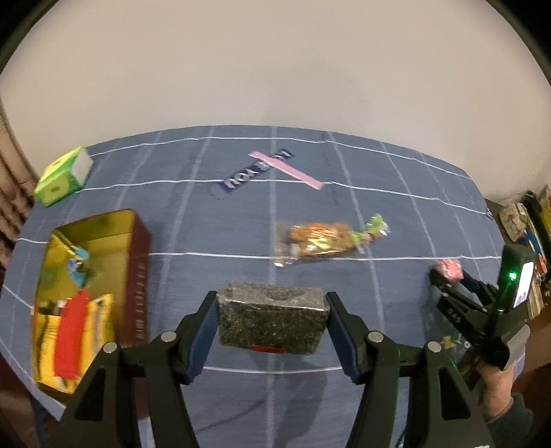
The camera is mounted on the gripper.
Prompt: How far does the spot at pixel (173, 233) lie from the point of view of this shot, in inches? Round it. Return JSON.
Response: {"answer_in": 10}

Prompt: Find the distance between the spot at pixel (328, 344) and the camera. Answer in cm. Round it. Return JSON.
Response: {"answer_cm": 19}

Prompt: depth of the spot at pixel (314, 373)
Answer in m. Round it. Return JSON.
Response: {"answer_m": 0.17}

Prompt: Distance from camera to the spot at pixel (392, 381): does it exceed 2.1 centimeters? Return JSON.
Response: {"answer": true}

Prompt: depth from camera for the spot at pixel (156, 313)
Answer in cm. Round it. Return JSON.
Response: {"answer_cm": 20}

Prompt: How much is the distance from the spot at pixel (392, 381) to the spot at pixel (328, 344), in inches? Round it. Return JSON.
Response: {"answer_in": 6}

